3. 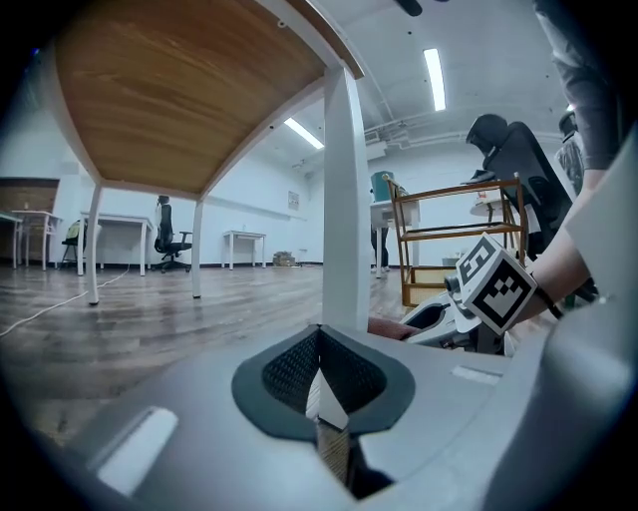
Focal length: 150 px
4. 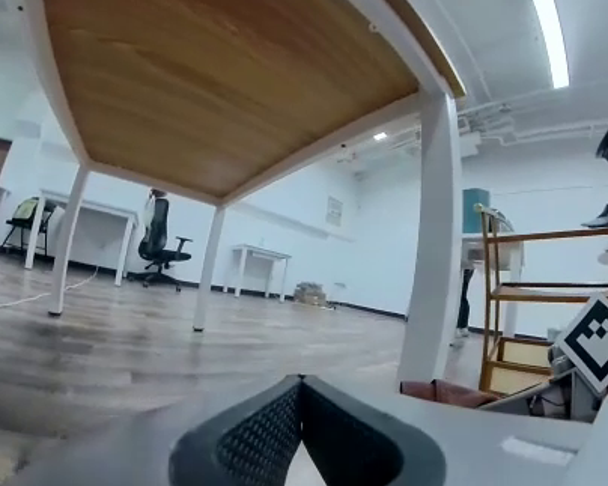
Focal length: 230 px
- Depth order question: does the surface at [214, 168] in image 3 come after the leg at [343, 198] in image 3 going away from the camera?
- Yep
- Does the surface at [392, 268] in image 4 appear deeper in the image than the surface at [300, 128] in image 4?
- Yep
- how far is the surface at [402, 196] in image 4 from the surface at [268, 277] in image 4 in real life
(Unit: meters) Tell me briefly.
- Roughly 3.00 metres in a straight line.
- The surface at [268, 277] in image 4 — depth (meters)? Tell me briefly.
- It's about 3.83 metres away.
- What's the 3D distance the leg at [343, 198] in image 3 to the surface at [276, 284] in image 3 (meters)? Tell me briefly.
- I get 1.43 metres.
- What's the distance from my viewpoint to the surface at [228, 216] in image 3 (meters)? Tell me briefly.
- The surface at [228, 216] in image 3 sits about 3.00 metres away.
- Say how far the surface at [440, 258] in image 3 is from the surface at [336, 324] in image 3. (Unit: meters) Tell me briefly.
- About 3.64 metres.
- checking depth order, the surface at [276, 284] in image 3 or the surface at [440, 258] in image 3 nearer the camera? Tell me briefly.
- The surface at [276, 284] in image 3 is the nearer one.
